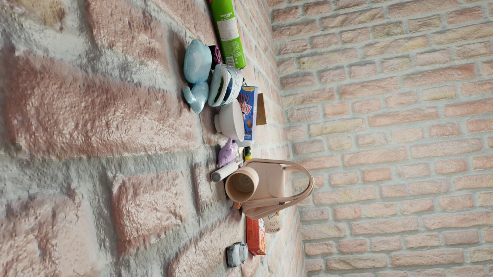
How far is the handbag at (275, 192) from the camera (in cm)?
111.3
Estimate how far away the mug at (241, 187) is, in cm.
100.5
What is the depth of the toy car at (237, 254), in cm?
93.7
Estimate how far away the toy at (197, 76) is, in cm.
79.4
